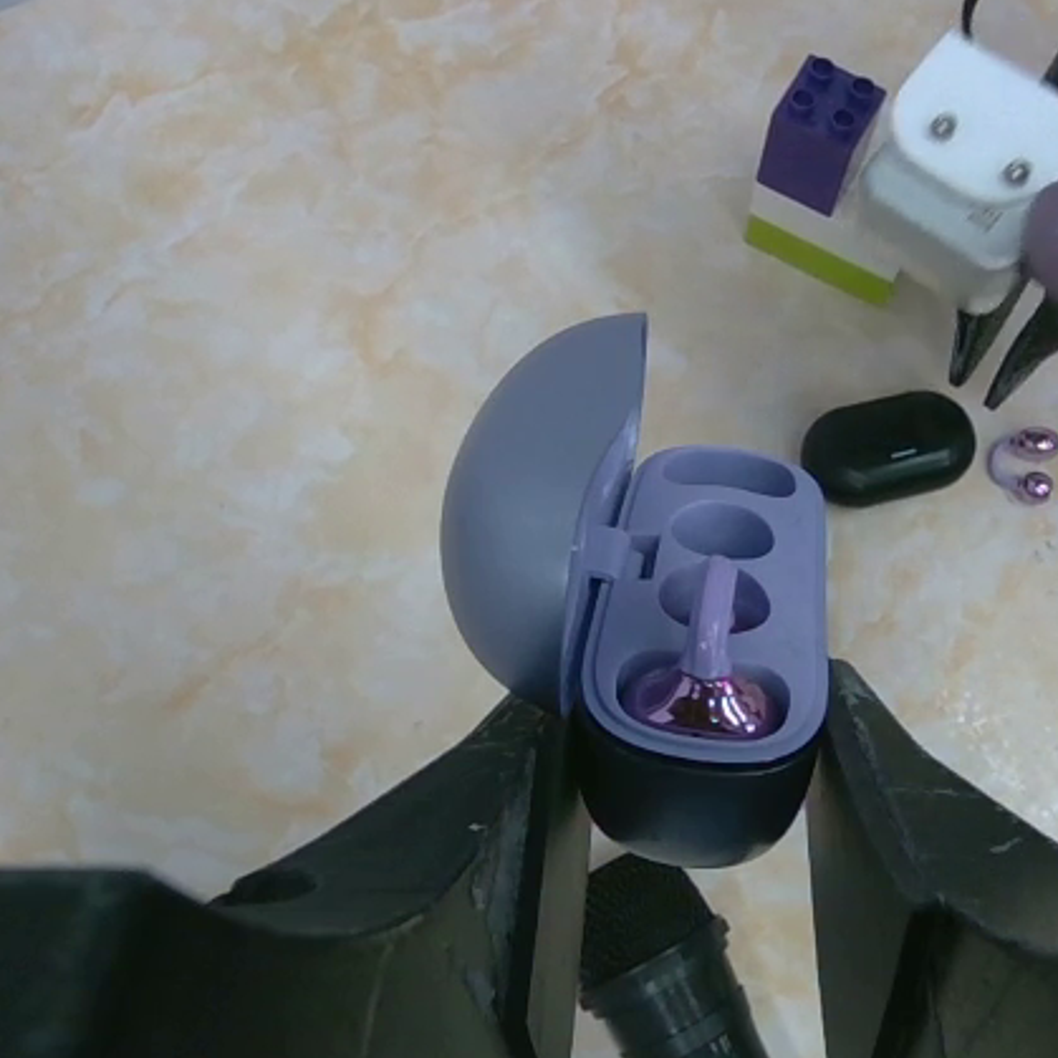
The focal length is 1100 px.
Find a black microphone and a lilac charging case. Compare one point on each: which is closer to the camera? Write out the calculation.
Black microphone: at (657, 980), depth ≈ 31.3 cm
Lilac charging case: at (584, 534), depth ≈ 12.7 cm
Comparison: 12.7 < 31.3
Answer: lilac charging case
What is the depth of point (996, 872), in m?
0.078
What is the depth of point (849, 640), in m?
0.399
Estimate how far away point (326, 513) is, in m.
0.399
